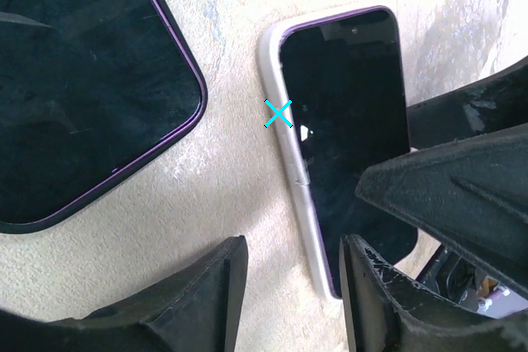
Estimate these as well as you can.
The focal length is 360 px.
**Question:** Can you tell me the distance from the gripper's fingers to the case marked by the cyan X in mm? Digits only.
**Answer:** 54

